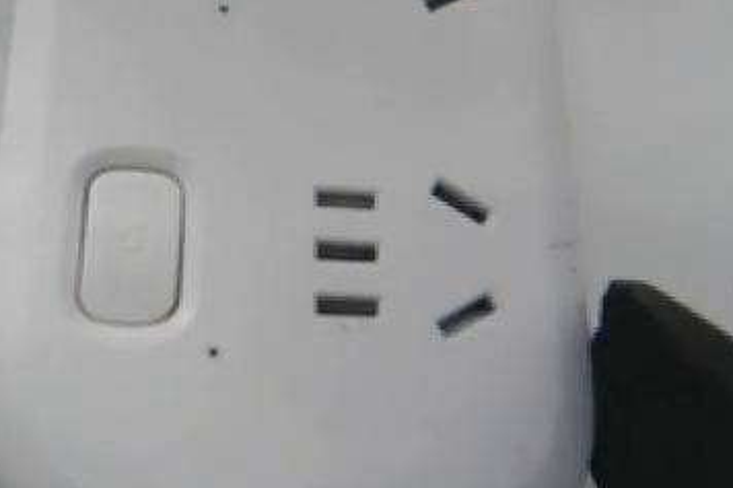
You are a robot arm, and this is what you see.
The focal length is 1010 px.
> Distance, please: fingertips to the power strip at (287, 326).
About 1.1 centimeters.
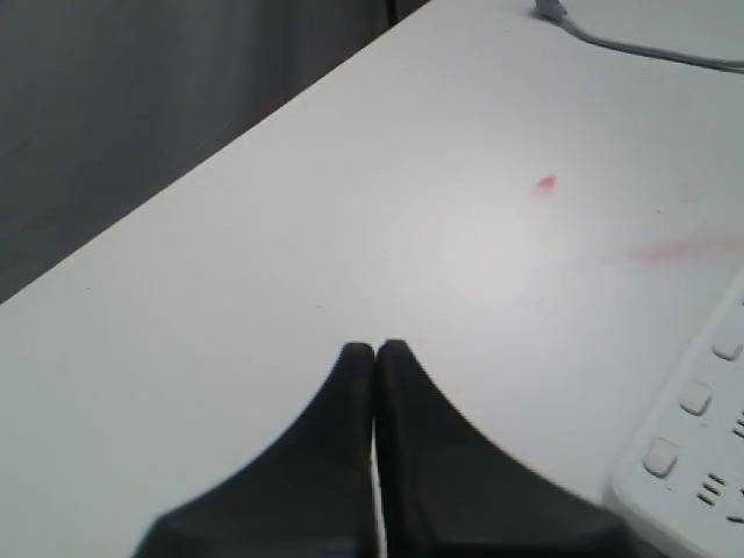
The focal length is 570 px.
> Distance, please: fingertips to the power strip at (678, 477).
About 24.3 centimeters.
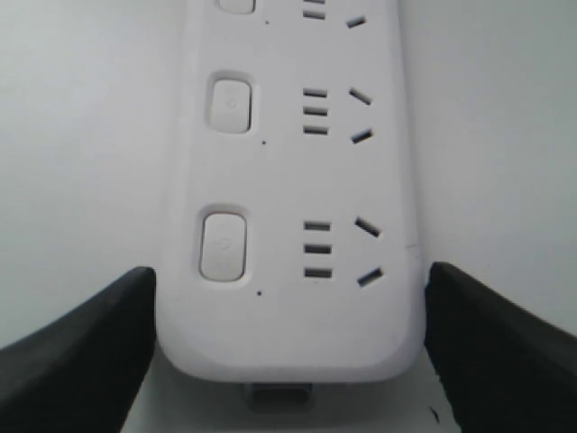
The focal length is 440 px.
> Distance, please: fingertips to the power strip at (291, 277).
About 1.2 centimeters.
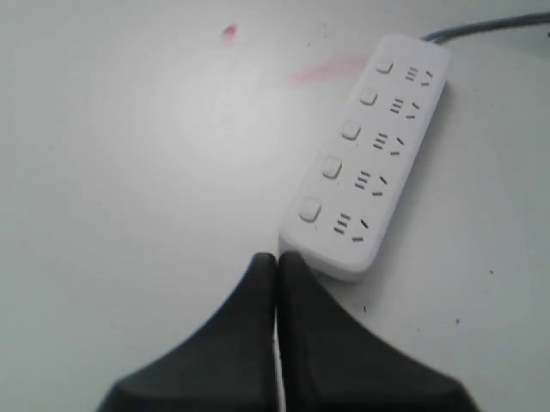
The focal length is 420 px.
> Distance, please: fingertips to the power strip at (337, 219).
About 19.5 centimeters.
